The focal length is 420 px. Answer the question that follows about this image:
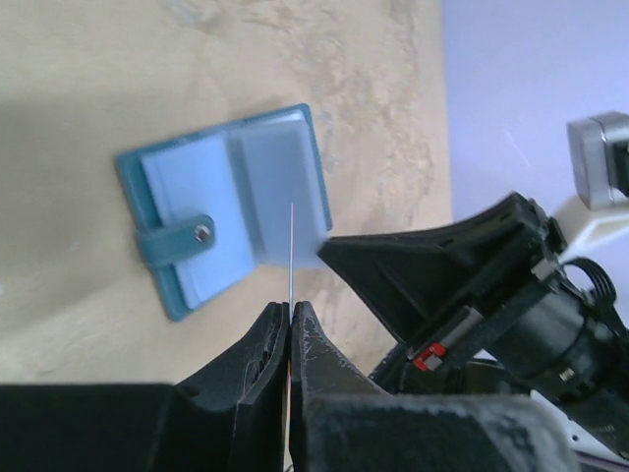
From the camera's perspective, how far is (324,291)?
39.5cm

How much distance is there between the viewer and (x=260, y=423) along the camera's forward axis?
6.0cm

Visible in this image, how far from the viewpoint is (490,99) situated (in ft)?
2.079

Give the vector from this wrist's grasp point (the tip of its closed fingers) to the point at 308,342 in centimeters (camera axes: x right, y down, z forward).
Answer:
(0.6, -0.1, -4.8)

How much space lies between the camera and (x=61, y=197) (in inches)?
7.89

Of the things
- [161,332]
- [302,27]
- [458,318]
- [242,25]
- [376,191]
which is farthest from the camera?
[376,191]

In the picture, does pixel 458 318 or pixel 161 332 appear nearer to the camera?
pixel 458 318

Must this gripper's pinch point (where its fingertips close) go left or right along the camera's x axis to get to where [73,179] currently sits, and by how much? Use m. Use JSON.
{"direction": "left", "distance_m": 0.110}

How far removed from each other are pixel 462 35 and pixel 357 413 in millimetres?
710

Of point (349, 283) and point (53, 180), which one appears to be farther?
point (349, 283)

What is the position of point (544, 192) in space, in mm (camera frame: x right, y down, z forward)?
(343, -65, 626)

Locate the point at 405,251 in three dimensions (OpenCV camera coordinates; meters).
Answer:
(0.051, 0.009, 0.237)

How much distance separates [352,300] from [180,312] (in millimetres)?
220

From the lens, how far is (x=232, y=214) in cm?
27.9

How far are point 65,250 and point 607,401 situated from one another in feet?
0.916

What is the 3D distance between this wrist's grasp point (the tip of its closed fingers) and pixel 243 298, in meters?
0.164

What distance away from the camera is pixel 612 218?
0.627ft

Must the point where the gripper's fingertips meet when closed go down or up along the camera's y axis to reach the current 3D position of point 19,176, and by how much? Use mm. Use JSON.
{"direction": "up", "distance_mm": 53}

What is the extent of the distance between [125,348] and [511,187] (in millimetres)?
602

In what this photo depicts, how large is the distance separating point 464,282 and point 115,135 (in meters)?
0.200

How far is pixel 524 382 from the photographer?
0.756 ft

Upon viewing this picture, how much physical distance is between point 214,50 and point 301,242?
13.7cm

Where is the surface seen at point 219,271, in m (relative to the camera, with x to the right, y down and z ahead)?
(-0.062, 0.023, 0.275)

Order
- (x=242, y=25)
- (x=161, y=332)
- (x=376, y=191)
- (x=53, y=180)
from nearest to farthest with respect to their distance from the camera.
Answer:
(x=53, y=180), (x=161, y=332), (x=242, y=25), (x=376, y=191)

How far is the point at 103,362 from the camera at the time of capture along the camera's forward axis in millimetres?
221

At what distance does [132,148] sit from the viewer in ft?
0.754

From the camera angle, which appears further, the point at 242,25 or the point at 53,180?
the point at 242,25
